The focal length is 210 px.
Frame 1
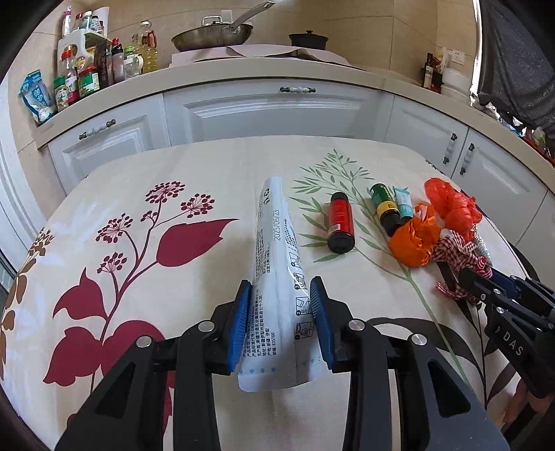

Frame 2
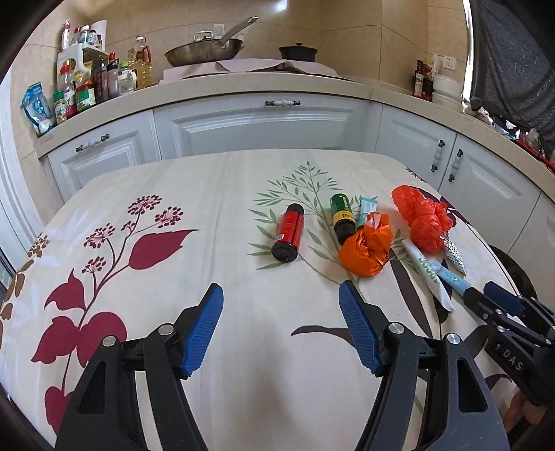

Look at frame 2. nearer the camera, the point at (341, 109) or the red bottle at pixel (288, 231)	the red bottle at pixel (288, 231)
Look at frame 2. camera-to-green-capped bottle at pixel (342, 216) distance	0.212 metres
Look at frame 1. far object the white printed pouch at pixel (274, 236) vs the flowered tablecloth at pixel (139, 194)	the flowered tablecloth
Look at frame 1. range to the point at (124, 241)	0.179 metres
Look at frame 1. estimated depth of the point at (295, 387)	0.101 metres
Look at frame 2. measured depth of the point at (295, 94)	0.582 metres
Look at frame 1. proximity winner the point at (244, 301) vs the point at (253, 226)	the point at (244, 301)
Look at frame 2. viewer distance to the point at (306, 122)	0.665 metres
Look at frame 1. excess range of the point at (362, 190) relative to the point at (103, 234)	0.070 metres
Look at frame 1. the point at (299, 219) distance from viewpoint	0.209 metres
